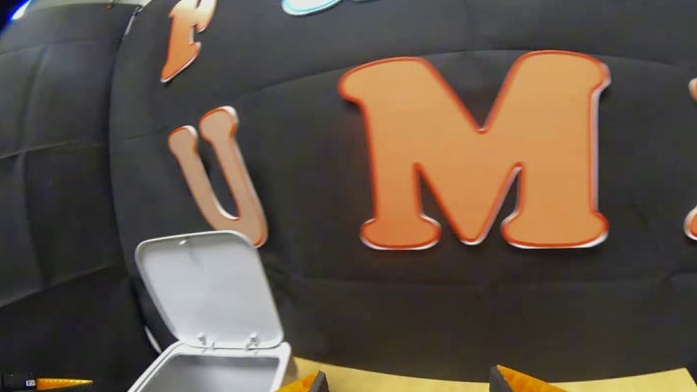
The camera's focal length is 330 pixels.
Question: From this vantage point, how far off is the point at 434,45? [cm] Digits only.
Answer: 47.8

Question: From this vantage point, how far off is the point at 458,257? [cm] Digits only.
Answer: 54.2

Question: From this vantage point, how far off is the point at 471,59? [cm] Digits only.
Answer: 45.7

